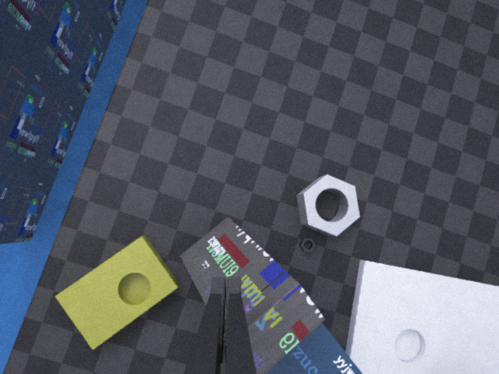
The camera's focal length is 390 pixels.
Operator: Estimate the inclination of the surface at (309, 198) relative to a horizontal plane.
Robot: 1 degree
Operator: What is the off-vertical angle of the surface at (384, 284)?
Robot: 90 degrees
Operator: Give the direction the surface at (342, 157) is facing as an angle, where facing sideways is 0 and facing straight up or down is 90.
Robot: 90 degrees
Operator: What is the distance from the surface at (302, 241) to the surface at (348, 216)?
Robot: 4 cm
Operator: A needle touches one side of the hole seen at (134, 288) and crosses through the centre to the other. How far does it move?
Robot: 2 cm
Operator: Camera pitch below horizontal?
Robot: 81 degrees
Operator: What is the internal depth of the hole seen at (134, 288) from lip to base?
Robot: 1 cm
